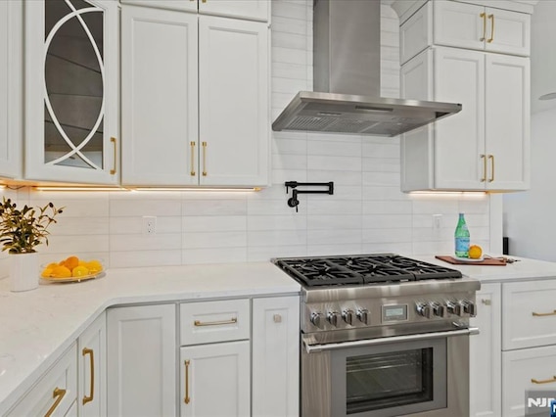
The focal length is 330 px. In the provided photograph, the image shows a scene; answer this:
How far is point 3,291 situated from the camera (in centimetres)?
146

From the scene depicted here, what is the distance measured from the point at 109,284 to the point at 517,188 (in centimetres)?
264

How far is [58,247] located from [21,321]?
0.94 m

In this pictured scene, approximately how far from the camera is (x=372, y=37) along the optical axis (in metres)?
2.11

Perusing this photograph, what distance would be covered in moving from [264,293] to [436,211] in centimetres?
165

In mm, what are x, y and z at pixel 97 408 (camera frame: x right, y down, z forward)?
(-704, 780, 1294)

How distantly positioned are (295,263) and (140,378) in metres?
1.04

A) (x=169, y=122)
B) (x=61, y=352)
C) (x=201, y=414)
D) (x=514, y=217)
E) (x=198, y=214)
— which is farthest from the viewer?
(x=514, y=217)

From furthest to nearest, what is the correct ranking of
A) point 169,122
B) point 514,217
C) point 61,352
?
point 514,217 → point 169,122 → point 61,352

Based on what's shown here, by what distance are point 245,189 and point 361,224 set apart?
2.91ft

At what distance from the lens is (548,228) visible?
555 cm

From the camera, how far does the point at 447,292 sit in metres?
1.73

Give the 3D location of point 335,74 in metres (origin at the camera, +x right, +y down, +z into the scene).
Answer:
(0.35, -0.82, 2.06)

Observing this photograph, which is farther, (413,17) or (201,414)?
(413,17)

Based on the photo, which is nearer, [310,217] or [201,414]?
[201,414]

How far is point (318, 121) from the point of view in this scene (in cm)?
206

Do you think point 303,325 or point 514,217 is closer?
point 303,325

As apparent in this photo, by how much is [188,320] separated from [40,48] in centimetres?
130

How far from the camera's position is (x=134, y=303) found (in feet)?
4.68

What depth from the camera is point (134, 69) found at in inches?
67.7

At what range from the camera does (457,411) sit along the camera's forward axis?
1780 mm

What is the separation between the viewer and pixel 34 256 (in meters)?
1.51

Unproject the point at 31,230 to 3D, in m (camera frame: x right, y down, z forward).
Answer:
(-1.14, 0.10, 1.54)
